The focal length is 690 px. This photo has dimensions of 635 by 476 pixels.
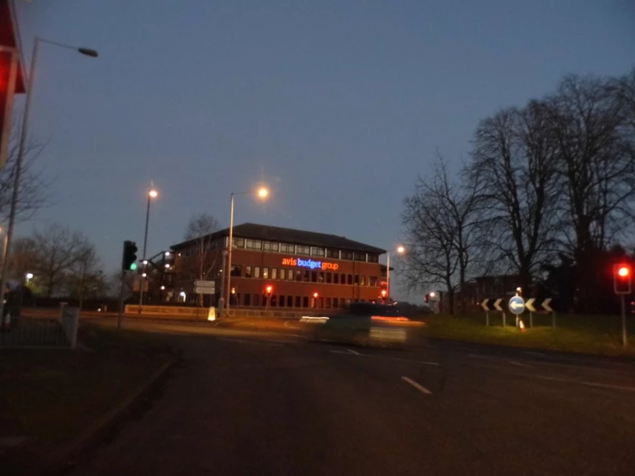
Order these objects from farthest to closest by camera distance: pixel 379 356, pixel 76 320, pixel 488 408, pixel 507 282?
pixel 507 282 > pixel 379 356 > pixel 76 320 > pixel 488 408

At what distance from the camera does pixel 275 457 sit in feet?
26.6

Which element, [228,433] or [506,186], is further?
[506,186]

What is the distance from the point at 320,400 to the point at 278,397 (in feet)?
3.03

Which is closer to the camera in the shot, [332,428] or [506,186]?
[332,428]

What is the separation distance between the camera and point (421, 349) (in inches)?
1091

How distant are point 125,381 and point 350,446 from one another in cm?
648

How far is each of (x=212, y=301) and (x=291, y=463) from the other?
71981 millimetres

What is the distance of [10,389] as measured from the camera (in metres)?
11.3

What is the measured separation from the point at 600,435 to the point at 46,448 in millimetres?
7049

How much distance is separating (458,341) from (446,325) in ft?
15.3

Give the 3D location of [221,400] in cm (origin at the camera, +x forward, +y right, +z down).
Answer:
(1273, -177, 299)

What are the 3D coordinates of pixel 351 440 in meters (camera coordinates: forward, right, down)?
(9.10, 0.45, 2.66)

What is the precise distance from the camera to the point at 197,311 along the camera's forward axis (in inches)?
2270

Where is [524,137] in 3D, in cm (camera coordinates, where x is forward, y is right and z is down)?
(4416, 1319, -638)

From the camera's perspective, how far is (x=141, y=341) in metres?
24.6

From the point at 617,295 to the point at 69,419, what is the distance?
4063 centimetres

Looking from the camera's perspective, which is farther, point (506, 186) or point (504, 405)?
point (506, 186)

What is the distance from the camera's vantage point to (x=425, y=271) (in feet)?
156

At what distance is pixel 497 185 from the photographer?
147 feet

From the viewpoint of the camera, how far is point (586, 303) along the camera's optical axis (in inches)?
1775

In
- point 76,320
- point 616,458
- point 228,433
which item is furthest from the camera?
point 76,320

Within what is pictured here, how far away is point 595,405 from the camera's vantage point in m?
12.2
